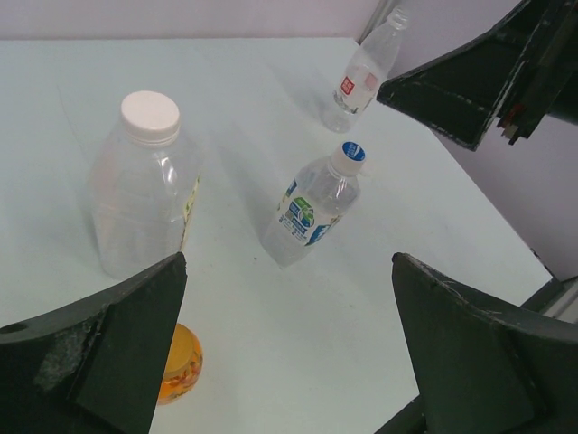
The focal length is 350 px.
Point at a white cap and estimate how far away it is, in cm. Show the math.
Location: (149, 113)
Opposite edges: (121, 118), (179, 118)
Size in pixels = 179 − 121 = 58 px
Actual size ≈ 3.7 cm
Depth = focal length × actual size ÷ size in pixels = 350 × 3.7 ÷ 58 = 22.3 cm
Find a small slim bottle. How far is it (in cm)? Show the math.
Location: (323, 190)
Opposite edges: (293, 180), (336, 222)
Size in pixels = √((336 − 293)² + (222 − 180)²) = 60 px
Actual size ≈ 6.4 cm
Depth = focal length × actual size ÷ size in pixels = 350 × 6.4 ÷ 60 = 37.3 cm
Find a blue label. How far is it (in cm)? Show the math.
Location: (354, 151)
Opposite edges: (343, 143), (363, 159)
Size in pixels = √((363 − 343)² + (159 − 143)²) = 26 px
Actual size ≈ 2.4 cm
Depth = focal length × actual size ÷ size in pixels = 350 × 2.4 ÷ 26 = 32.3 cm
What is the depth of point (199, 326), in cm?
39.9
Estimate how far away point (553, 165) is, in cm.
67.4
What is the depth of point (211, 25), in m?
0.660
